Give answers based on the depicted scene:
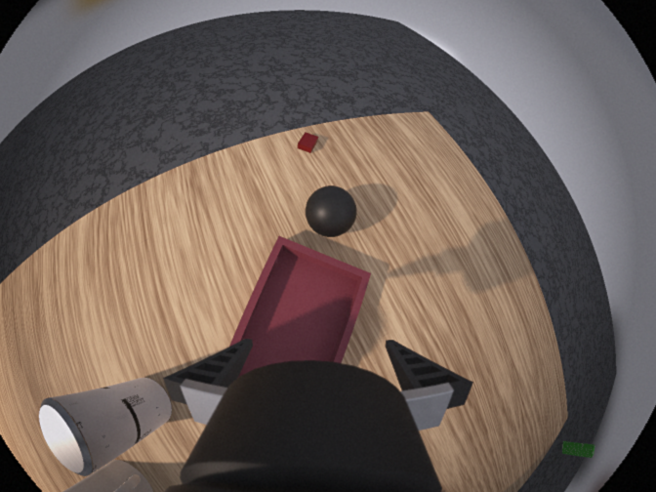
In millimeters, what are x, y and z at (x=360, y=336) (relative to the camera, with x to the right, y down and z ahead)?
(33, 91, 220)

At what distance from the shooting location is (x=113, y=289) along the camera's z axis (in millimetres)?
178

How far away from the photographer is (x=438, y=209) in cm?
29.8

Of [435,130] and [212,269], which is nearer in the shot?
[212,269]

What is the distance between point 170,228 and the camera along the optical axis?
217mm

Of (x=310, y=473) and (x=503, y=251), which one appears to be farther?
(x=503, y=251)

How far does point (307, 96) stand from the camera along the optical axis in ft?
4.888

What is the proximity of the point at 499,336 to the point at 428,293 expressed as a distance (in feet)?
0.481

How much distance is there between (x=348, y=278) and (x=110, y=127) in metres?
2.202

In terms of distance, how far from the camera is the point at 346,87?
163.2 centimetres

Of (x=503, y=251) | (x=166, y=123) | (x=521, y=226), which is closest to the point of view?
(x=503, y=251)

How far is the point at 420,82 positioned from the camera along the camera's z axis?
1997mm

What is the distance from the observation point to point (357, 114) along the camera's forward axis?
1.505m

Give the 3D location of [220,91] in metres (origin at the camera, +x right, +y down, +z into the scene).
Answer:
(-0.826, -1.201, 1.376)

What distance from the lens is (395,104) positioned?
1.670m

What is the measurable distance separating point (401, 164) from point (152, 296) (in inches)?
14.19

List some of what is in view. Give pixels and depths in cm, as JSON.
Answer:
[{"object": "ball", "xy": [331, 211], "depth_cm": 20.6}, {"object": "tray", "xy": [301, 307], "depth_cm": 21.6}, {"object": "block", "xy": [307, 143], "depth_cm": 28.1}, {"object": "can", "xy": [128, 401], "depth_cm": 9.9}]

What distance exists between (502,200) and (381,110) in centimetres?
125.1
